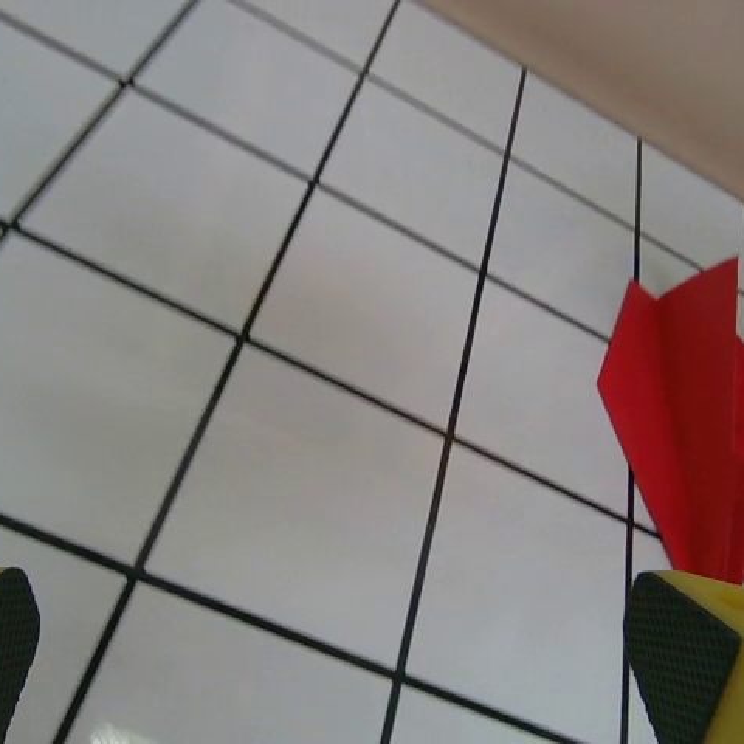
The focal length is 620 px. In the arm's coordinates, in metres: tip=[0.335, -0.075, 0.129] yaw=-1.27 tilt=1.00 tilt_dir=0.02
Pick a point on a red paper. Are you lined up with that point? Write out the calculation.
Red paper: at (702, 417)
Going straight down, the gripper lands at: (178, 646)
Gap right in the picture: about 0.243 m
Gap up in the picture: about 0.108 m
Picture right, in the arm's axes = (cos(yaw), sin(yaw)) = (cos(-1.27), sin(-1.27)) = (0.296, -0.955)
Picture up, in the arm's axes = (-sin(yaw), cos(yaw)) = (0.955, 0.296)
Move = gap right * picture right + gap up * picture up = 0.243 * (0.296, -0.955) + 0.108 * (0.955, 0.296) = (0.175, -0.200) m
Target = tip + move = (0.335, -0.075) + (0.175, -0.200) = (0.510, -0.275) m
Length of the move = sqrt(0.175^2 + (-0.200)^2) = 0.266 m
Lined up (within 0.02 m)? 0.266 >= 0.02, so no
